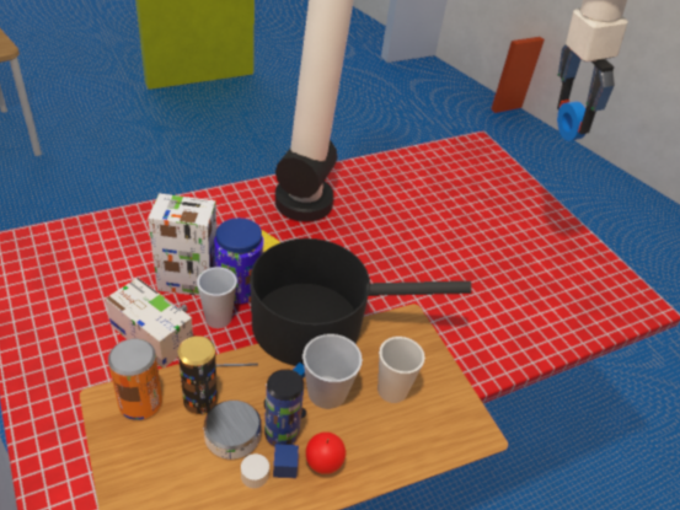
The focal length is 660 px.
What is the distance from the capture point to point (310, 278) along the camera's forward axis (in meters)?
1.236

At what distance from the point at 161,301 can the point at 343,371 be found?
32.1cm

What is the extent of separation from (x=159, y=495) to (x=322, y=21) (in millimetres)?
779

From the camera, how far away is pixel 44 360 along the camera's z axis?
1071 millimetres

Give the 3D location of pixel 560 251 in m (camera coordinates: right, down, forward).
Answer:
(0.464, -0.007, 1.397)

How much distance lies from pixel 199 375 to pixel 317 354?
19.8cm

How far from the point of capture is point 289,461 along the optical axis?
37.28 inches

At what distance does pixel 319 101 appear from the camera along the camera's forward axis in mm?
1206

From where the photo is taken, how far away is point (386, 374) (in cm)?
102.4

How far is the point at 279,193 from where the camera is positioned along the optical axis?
1385 mm

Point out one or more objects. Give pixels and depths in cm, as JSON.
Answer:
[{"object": "cube", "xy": [285, 461], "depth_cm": 94.6}, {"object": "can", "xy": [198, 374], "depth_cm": 95.0}, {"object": "cup", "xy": [331, 365], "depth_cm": 108.2}]

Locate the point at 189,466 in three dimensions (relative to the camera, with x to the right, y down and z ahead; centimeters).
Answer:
(-21.9, 30.8, 96.3)

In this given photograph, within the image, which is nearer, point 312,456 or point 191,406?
point 312,456

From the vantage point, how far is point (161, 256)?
114.1 cm

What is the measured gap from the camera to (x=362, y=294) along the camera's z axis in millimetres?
1158

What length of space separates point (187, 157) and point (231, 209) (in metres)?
1.529
